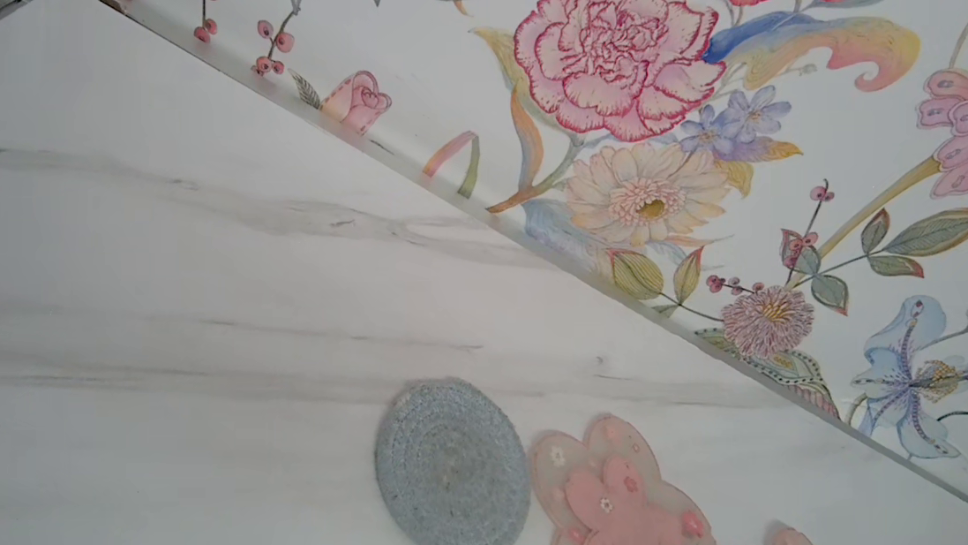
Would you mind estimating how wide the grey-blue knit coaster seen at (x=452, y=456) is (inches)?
About 4.1 inches.

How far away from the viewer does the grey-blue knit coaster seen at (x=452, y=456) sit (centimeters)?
36.9 centimeters.

